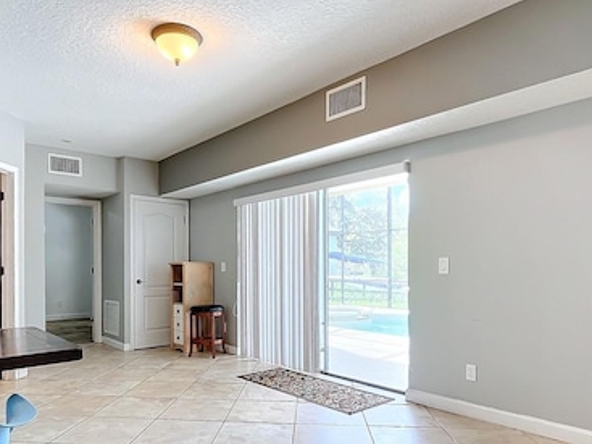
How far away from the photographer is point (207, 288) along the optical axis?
5964 millimetres

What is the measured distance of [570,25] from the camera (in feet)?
8.23

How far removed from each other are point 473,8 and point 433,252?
1700mm

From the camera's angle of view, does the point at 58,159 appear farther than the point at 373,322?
No

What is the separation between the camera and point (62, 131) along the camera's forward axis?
4.89m

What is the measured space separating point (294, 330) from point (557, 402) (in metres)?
2.61

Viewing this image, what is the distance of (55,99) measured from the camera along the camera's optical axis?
395cm

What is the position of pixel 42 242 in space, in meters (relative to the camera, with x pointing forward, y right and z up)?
(5.10, -3.06, -0.27)

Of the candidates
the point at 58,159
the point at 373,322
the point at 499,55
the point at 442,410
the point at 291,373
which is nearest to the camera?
the point at 499,55

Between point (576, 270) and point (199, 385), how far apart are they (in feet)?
10.6

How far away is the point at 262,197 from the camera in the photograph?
205 inches

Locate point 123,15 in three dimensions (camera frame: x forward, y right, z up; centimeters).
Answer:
(267, -103, 119)

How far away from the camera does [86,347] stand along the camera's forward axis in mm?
5993

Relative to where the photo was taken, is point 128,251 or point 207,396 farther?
point 128,251

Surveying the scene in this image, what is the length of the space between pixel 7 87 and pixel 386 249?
5.42 meters

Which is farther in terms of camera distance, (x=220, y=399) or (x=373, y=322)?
(x=373, y=322)

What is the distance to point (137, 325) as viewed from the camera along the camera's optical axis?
230 inches

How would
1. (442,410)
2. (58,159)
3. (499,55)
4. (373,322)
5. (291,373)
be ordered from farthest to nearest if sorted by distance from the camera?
(373,322) → (58,159) → (291,373) → (442,410) → (499,55)

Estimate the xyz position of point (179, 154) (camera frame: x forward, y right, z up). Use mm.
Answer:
(5897, -1570, 862)

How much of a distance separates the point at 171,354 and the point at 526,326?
4.19 meters

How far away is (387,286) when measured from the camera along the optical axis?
7207 millimetres

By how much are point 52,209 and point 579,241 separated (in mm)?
8923

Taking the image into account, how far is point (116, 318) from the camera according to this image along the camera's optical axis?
19.8 ft
